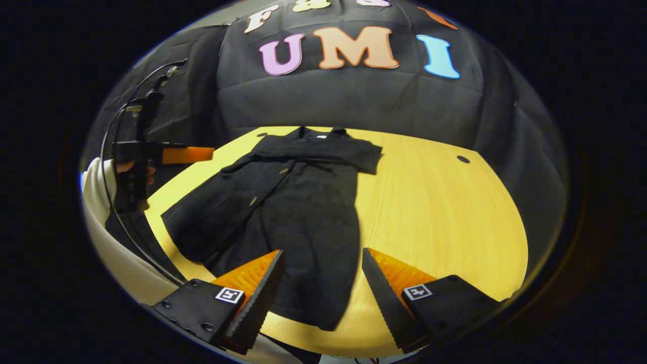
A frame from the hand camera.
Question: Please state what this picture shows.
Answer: The picture shows a dark garment laid out on a light wooden table, viewed through a fisheye lens, with the black and orange jaws of a gripper in the foreground.

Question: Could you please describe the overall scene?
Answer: A dark item of clothing is spread on a pale yellow wooden table, with the two orange and black jaws of a gripper at the bottom of the view and another orange-tipped device at the left. Behind the table hangs dark fabric decorated with large colourful letters, including a U, an M and an I. The fisheye view is surrounded by a black border.

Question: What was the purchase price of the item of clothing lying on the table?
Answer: The photo does not show what the clothing cost, so its price cannot be determined.

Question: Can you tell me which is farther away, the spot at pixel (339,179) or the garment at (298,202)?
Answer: The spot at pixel (339,179)

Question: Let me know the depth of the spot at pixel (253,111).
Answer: 31.6 inches

